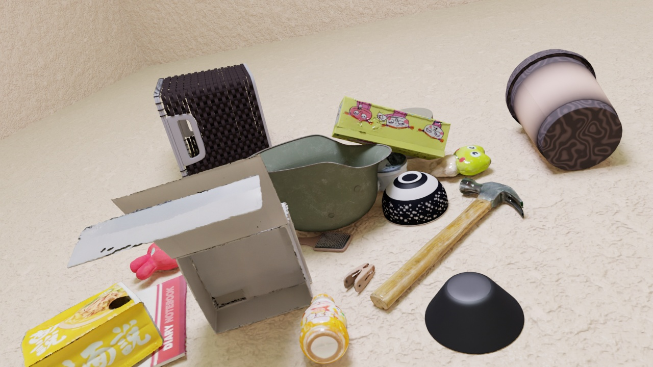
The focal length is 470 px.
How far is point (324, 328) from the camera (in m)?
0.592
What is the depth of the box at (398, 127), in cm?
94.8
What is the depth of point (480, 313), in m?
0.573
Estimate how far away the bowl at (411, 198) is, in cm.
85.3
